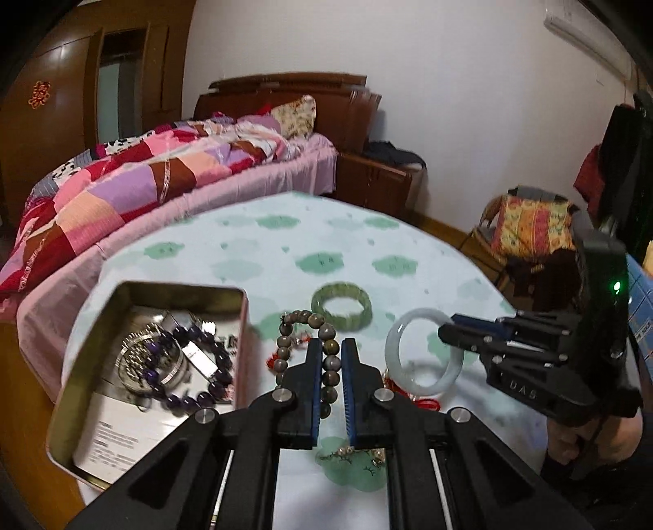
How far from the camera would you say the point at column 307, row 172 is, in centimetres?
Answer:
The range from the camera to the point at column 307, row 172 is 132.6 centimetres.
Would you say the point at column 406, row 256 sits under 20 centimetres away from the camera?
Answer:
No.
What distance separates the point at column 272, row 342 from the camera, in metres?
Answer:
The depth of the point at column 272, row 342 is 0.234 metres.
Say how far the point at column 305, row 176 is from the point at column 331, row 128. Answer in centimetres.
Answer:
The distance from the point at column 305, row 176 to the point at column 331, row 128 is 56.2 centimetres.
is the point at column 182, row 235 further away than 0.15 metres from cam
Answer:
Yes.
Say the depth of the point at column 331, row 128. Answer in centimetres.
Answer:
Along the camera's viewing axis, the point at column 331, row 128 is 155.1 centimetres out.
